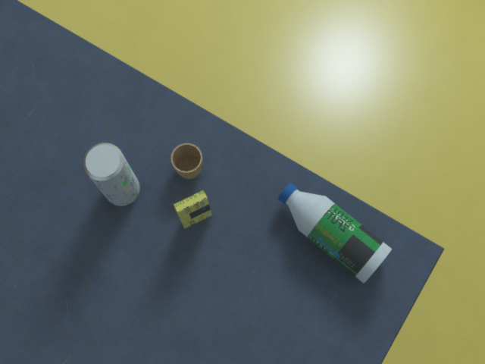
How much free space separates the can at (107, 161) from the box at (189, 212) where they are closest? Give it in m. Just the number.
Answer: 0.075
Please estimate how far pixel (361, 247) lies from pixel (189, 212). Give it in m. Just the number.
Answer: 0.239
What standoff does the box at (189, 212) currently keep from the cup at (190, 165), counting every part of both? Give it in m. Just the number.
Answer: 0.047
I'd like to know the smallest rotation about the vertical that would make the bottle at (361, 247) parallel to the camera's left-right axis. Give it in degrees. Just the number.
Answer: 41
